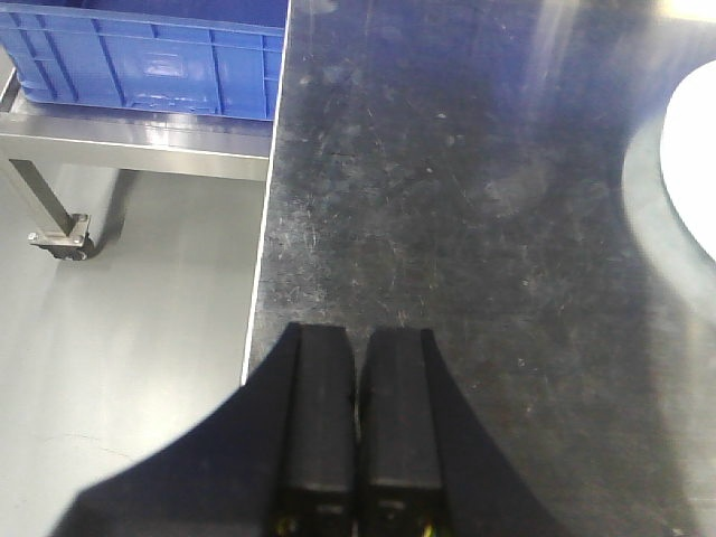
camera-to-spot at pixel (314,274) distance: 10.5 in
which nearer the spot at pixel (528,58) or the spot at pixel (228,465): the spot at pixel (228,465)
farther of the spot at pixel (197,412) and the spot at pixel (548,103): the spot at pixel (197,412)
